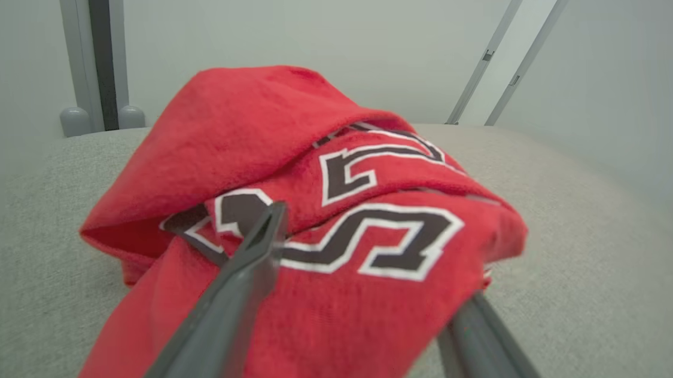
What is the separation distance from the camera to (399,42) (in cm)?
78.1

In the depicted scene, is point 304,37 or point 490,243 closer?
point 490,243

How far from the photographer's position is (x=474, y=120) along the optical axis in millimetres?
1171

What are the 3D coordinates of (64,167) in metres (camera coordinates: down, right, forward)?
(-0.016, -0.204, 0.218)

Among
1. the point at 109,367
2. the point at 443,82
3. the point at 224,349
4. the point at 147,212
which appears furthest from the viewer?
the point at 443,82

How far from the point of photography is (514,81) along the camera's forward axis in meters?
1.029

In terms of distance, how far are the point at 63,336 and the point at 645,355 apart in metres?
0.359

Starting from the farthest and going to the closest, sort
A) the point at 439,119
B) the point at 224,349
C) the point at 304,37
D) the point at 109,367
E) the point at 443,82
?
the point at 439,119 > the point at 443,82 > the point at 304,37 > the point at 109,367 > the point at 224,349

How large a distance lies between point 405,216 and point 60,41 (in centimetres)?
57.4

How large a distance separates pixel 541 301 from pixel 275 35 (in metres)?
0.611

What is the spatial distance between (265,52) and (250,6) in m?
0.086

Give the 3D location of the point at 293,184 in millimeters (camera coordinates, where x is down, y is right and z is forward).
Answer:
(-2, -16, 112)

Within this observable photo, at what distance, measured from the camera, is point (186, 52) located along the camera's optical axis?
1.703 ft

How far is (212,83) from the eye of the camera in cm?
13.1

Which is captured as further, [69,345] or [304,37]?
[304,37]

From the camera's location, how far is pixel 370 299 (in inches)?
2.85

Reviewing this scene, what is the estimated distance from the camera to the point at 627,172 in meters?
0.732

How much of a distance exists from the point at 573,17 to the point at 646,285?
954mm

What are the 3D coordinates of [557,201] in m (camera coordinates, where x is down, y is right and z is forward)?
(0.016, 0.289, 0.366)

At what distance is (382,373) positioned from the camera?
0.066 metres

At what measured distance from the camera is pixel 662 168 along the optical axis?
2.195ft

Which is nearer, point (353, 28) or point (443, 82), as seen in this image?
point (353, 28)

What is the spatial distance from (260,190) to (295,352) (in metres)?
0.059
